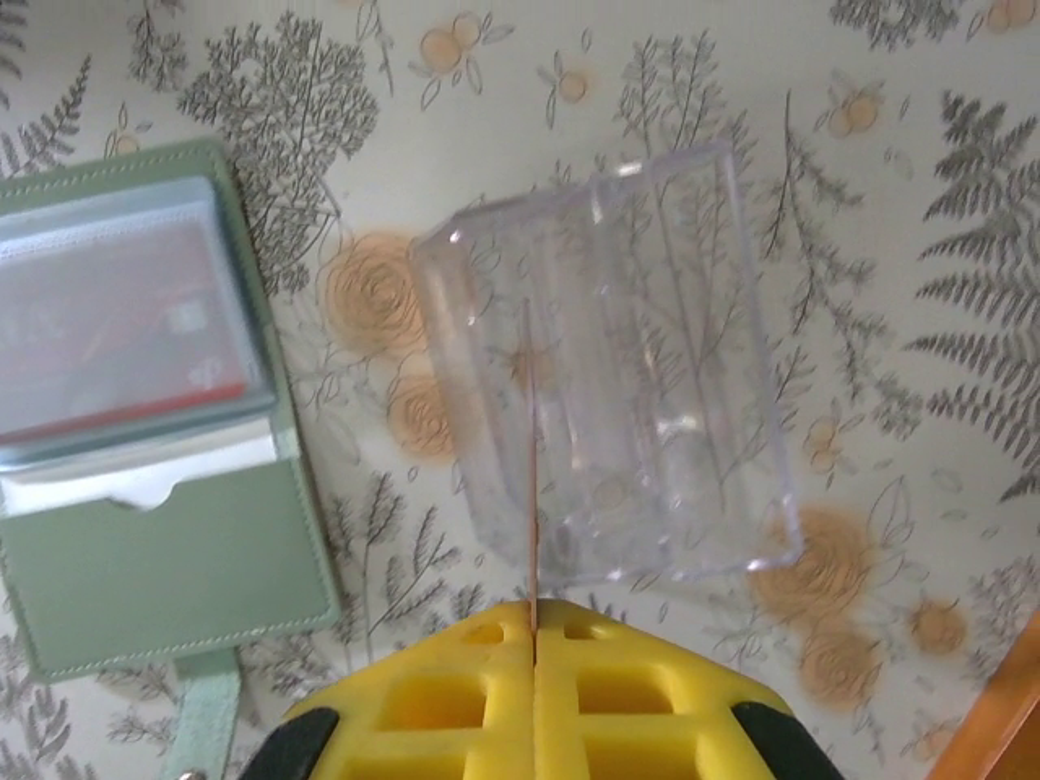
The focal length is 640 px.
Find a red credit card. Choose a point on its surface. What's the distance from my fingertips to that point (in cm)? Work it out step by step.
Where the fingertips would meet: pixel (532, 631), depth ~ 9.3 cm
Red credit card: pixel (117, 324), depth ~ 19.0 cm
Ahead = object depth - fingertip depth = 19.0 - 9.3 = 9.7 cm
Right of the fingertips ~ -12.4 cm
Down from the fingertips ~ -5.5 cm
Total distance = sqrt(ahead**2 + right**2 + down**2) = sqrt(9.7**2 + (-12.4)**2 + (-5.5)**2) = 16.7 cm
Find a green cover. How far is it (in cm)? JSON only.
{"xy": [114, 585], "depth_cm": 20.6}
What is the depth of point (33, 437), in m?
0.194
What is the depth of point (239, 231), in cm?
19.6
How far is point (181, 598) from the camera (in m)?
0.207
